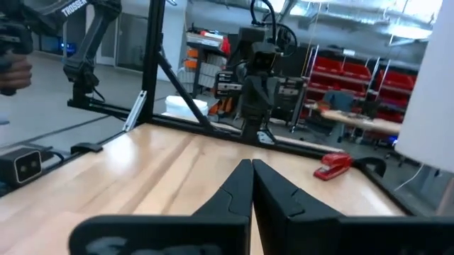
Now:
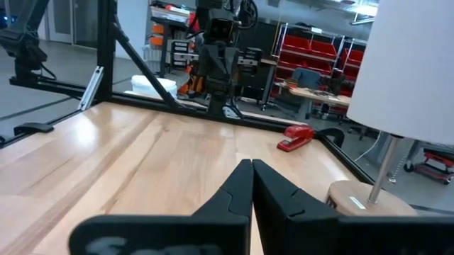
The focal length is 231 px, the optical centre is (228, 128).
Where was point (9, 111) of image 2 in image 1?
[58, 126]
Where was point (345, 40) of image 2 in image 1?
[381, 62]
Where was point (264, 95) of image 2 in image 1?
[294, 117]
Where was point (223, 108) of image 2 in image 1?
[258, 133]
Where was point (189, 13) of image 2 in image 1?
[222, 37]
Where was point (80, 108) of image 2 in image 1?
[125, 128]
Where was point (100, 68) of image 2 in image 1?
[144, 92]
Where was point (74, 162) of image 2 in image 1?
[121, 182]
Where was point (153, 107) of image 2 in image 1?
[190, 129]
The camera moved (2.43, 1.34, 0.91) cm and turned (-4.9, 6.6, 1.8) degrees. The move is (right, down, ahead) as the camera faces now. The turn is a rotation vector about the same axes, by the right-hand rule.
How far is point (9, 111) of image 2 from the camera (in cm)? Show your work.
In image 1: (58, 126)
Lens distortion: small
Without the rotation = (58, 126) rotated by (4.9, -6.6, -1.8) degrees = (12, 111)
Shift in x = 12 - 9 = 3 px, too small to triangulate
Depth by eye ≈ 230.8 cm
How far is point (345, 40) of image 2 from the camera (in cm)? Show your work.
In image 1: (381, 62)
Lens distortion: small
Without the rotation = (381, 62) rotated by (4.9, -6.6, -1.8) degrees = (347, 41)
Shift in x = 347 - 345 = 2 px, too small to triangulate
Depth by eye ≈ 379.6 cm
